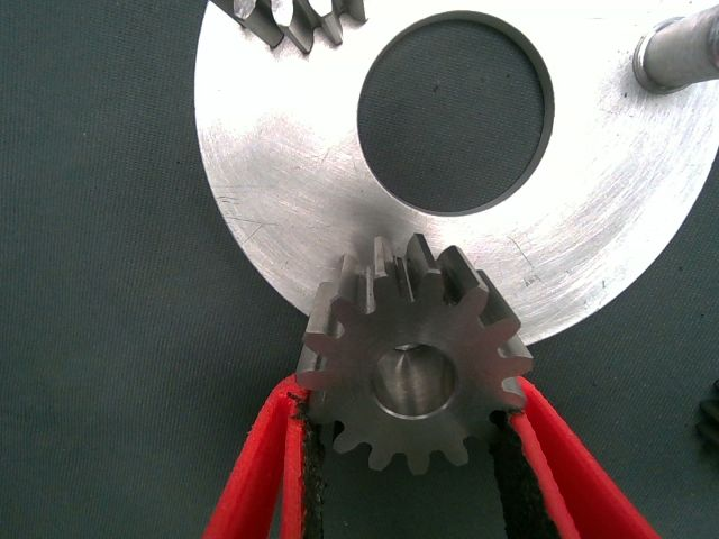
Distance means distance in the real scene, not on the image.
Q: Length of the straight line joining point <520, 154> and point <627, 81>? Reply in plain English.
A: Roughly 1.1 inches in a straight line.
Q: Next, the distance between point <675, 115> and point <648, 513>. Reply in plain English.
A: Around 5.3 inches.
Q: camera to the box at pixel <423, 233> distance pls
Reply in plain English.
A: I don't see the box anywhere in the frame.
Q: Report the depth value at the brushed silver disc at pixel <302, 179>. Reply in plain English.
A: Close to 4.5 inches.
